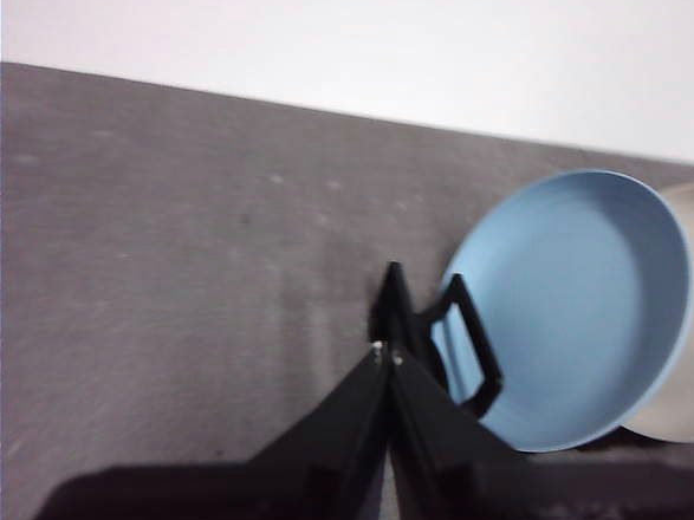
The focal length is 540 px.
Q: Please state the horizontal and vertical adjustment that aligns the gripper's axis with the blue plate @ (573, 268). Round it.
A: To line the gripper up with the blue plate @ (573, 268) in its own frame, it should move 0.14 meters right and 0.08 meters down.
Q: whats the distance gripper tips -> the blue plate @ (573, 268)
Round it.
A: The fingertips are 0.30 meters from the blue plate @ (573, 268).
